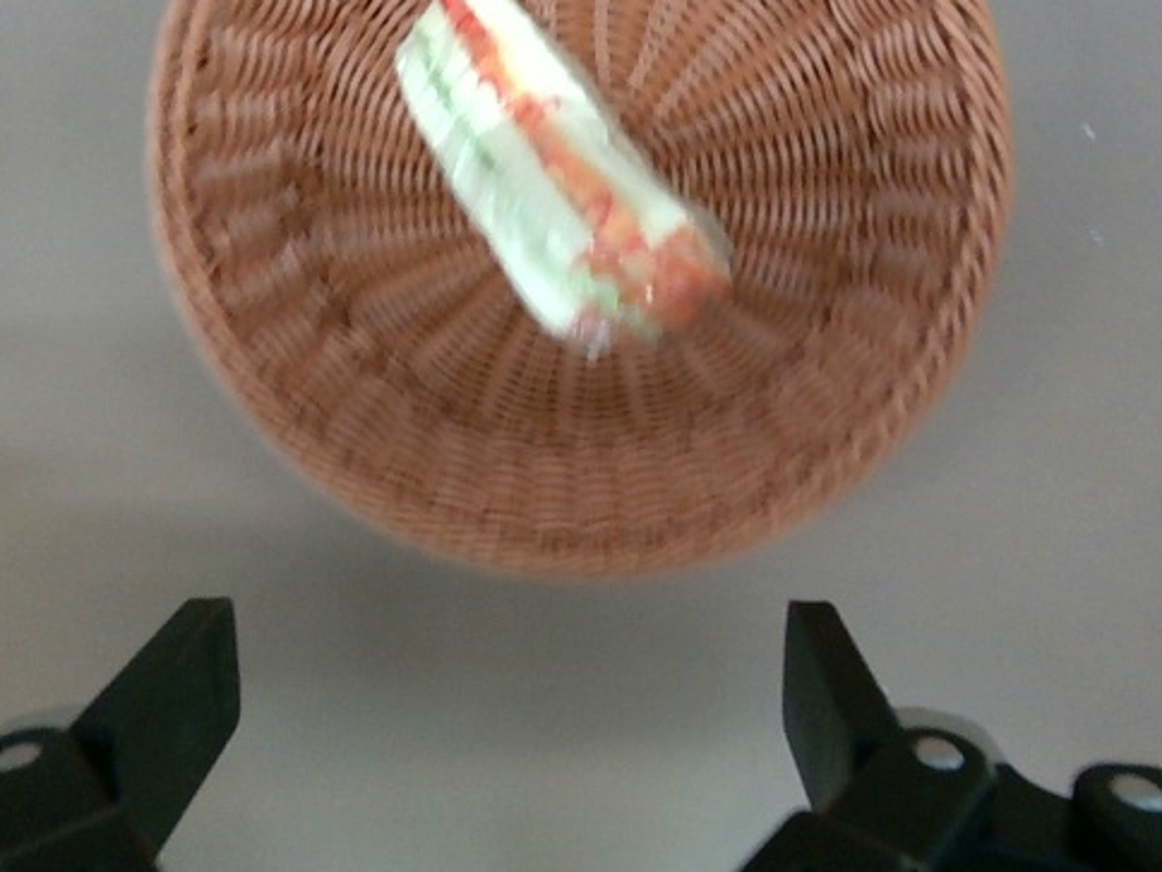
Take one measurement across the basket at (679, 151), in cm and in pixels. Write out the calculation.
True span ≈ 28.7 cm
Edges: (152, 151), (1009, 151)
Span in pixels = 1009 - 152 = 857 px
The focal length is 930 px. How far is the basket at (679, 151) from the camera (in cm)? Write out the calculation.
Depth = focal length * true span / span in pixels = 930 * 28.7 / 857 = 31.1 cm
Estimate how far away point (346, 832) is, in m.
0.491
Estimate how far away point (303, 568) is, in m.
0.436
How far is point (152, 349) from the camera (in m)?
0.402
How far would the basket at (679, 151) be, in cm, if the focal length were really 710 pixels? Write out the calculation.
Depth = focal length * true span / span in pixels = 710 * 28.7 / 857 = 23.8 cm
